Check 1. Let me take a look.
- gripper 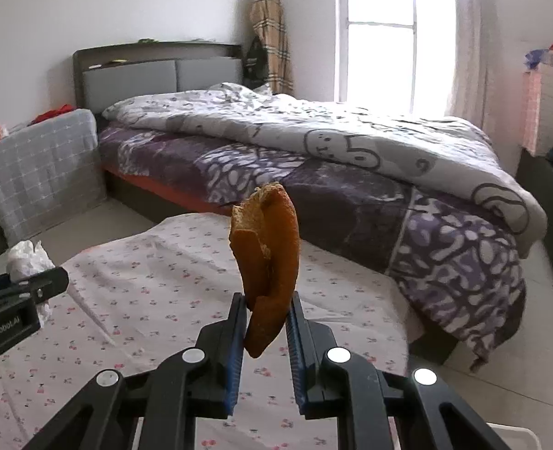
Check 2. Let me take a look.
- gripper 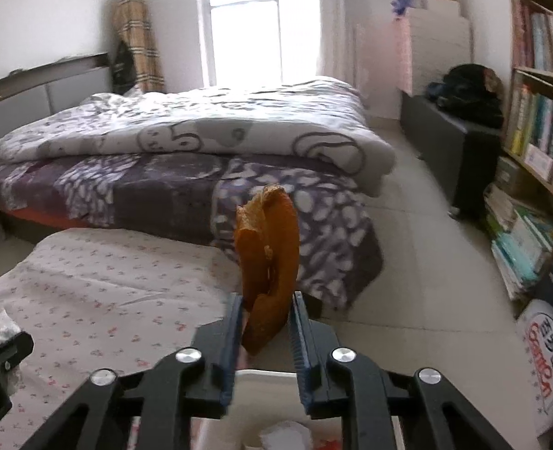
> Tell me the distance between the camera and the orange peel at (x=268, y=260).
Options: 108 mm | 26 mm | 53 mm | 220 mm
108 mm
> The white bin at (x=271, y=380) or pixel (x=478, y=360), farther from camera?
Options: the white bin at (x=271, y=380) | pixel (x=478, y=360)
pixel (x=478, y=360)
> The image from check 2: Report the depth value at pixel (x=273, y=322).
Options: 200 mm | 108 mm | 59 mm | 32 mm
108 mm
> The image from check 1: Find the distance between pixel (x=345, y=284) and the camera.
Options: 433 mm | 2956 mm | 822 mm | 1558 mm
433 mm
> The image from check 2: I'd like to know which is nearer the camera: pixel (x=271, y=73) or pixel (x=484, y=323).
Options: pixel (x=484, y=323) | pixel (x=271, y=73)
pixel (x=484, y=323)
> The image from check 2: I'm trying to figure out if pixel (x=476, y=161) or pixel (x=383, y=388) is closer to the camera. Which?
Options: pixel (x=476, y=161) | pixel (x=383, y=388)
pixel (x=383, y=388)
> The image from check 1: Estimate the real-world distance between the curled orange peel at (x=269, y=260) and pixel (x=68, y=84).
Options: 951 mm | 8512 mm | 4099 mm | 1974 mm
1974 mm
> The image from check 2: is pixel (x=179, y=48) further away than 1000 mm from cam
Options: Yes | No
Yes
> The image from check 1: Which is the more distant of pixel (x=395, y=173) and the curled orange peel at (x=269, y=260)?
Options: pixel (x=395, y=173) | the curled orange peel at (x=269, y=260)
pixel (x=395, y=173)
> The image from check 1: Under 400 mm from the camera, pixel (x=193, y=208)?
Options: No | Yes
No
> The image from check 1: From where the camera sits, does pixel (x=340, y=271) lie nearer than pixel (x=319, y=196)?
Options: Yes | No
Yes
